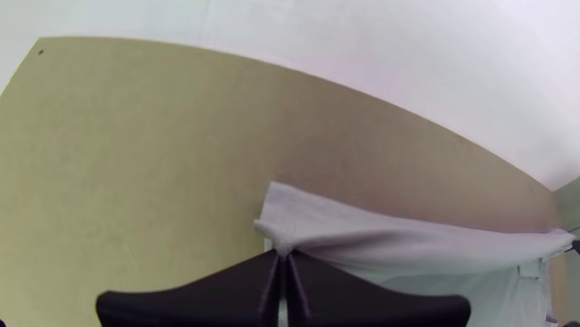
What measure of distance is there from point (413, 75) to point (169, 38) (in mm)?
277

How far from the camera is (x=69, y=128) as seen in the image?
0.163 metres

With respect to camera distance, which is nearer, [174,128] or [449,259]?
[174,128]

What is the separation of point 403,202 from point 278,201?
0.131 meters

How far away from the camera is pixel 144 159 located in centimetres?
17.8

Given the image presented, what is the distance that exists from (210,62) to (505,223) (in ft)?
1.543

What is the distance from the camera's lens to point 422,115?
0.339 meters

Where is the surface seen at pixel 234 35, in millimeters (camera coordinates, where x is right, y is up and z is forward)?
(-55, 131, 247)

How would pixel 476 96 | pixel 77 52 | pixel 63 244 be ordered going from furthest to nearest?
pixel 476 96
pixel 77 52
pixel 63 244

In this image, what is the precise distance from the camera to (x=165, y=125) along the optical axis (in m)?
0.196

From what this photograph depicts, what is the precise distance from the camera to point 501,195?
34.7 cm

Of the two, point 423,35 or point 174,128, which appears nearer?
point 174,128

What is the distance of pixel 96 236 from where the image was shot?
0.142 m

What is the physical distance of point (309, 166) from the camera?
0.742ft

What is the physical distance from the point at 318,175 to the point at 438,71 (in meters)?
0.207

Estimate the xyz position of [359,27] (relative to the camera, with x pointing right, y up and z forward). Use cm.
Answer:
(7.0, 13.8, 24.0)

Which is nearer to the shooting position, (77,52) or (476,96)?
(77,52)

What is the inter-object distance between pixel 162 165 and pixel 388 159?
0.212 metres

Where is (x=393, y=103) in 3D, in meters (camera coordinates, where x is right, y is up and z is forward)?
(0.135, 0.080, 0.328)

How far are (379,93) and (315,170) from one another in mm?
158

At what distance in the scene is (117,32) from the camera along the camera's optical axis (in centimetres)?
21.9

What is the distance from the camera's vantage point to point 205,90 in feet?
0.731

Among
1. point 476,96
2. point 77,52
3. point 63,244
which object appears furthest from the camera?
point 476,96
